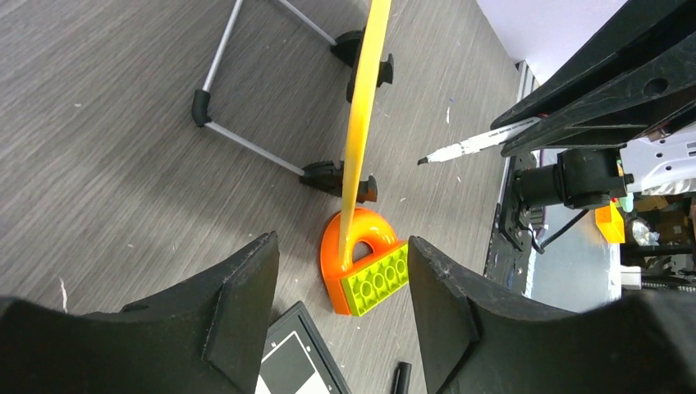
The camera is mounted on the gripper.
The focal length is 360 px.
How much more forward travel do the fingers need to be level with the marker located at (487, 139)? No need to be exact. -> 0.08 m
Is it a move to the right to line the TCP up with the chequerboard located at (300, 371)? Write 1 for yes and 0 for no. -> 0
Should the TCP slide left or right to align with the lime-green studded brick? -> right
The marker located at (487, 139), left of the hand or right of it? -> right
